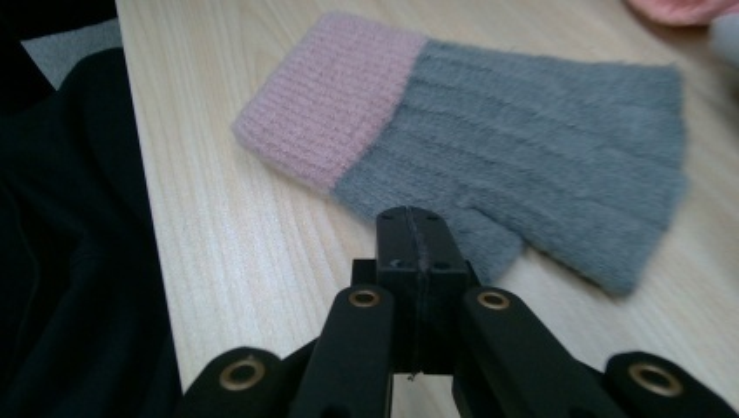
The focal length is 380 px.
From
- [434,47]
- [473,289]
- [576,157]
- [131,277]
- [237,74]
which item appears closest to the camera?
[473,289]

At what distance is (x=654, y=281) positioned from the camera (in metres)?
0.117

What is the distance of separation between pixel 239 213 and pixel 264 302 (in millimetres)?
38

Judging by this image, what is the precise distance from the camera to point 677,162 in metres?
0.129

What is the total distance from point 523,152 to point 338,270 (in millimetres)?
78

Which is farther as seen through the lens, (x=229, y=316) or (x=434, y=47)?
(x=434, y=47)

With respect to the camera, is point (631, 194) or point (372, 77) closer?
point (631, 194)

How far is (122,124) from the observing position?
26.3 centimetres

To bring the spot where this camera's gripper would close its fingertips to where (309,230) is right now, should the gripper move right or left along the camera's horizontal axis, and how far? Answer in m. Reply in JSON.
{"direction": "left", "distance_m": 0.031}

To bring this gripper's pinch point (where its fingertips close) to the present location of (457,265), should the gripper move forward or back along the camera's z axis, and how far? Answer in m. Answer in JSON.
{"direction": "back", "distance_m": 0.036}

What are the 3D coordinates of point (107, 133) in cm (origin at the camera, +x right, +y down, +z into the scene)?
(-18.3, -5.3, 26.2)

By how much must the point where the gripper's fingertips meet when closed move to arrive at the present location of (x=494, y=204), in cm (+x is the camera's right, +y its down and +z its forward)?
(3.4, -0.8, 1.7)

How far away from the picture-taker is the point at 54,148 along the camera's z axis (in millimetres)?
260

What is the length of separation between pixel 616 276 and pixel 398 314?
0.081 meters

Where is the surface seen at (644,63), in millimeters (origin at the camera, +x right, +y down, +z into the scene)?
(112, -59, 153)

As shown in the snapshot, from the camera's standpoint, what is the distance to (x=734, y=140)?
0.133m

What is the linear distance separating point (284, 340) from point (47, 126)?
267 mm

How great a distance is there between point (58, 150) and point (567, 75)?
0.313m

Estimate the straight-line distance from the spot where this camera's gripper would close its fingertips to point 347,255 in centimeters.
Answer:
3.0

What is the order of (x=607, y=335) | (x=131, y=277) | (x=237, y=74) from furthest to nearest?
1. (x=131, y=277)
2. (x=237, y=74)
3. (x=607, y=335)

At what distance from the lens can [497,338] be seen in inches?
2.30

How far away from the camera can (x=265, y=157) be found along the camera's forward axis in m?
0.152

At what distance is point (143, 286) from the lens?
8.98 inches

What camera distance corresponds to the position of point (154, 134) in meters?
0.175

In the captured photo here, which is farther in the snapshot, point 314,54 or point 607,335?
point 314,54

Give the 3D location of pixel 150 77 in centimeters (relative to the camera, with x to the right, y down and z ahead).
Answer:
(-11.2, -6.8, 19.3)

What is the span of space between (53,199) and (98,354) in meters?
0.111
